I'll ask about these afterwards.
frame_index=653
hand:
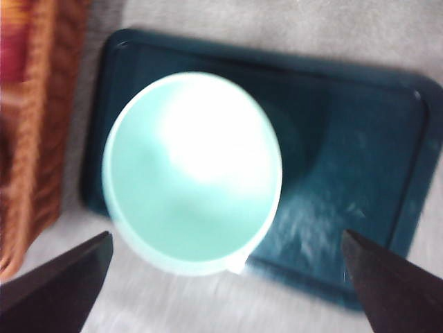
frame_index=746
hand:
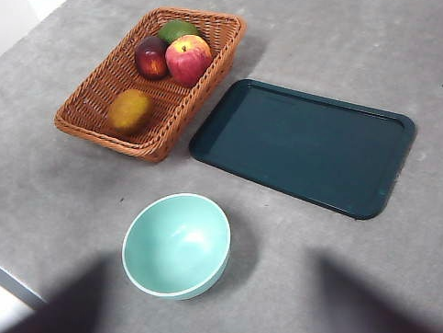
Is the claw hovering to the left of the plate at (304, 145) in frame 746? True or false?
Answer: True.
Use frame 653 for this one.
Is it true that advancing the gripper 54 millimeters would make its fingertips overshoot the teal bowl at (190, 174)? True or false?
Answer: False.
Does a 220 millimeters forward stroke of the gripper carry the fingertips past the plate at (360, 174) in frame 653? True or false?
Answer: True.
